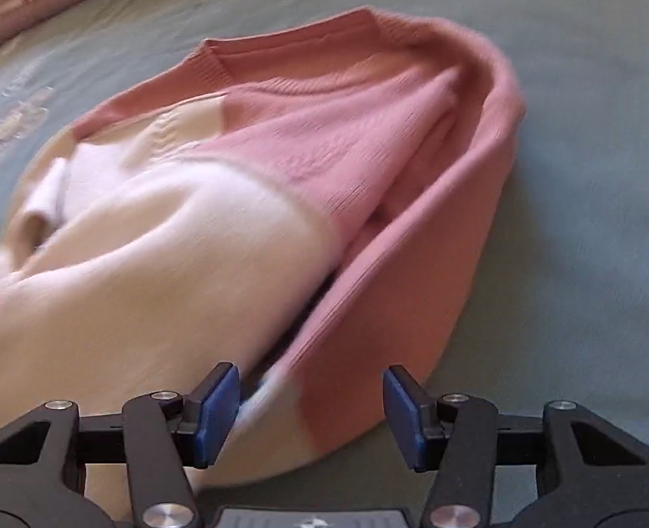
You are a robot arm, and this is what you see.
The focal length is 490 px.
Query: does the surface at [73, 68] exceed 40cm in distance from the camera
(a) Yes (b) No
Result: a
